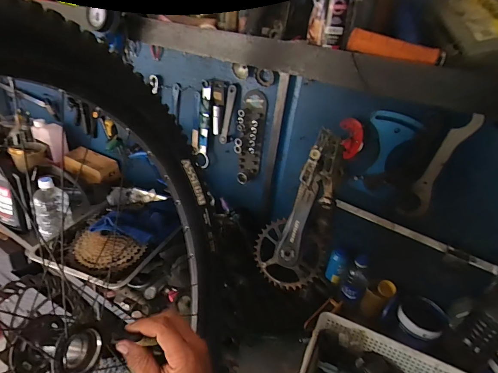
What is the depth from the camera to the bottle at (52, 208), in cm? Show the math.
Opposite edges: (44, 176), (55, 236)
Actual span across the view ≈ 16.9 cm
Apparent span = √((55 − 44)² + (236 − 176)²) = 61 px
Focal length ≈ 320 px
Distance from the camera = focal length × actual span ÷ apparent span = 320 × 16.9 ÷ 61 = 88.7 cm
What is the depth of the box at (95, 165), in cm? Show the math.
Opposite edges: (64, 156), (119, 178)
Actual span across the view ≈ 23.1 cm
Apparent span = √((119 − 64)² + (178 − 156)²) = 59 px
Distance from the camera = focal length × actual span ÷ apparent span = 320 × 23.1 ÷ 59 = 125.3 cm
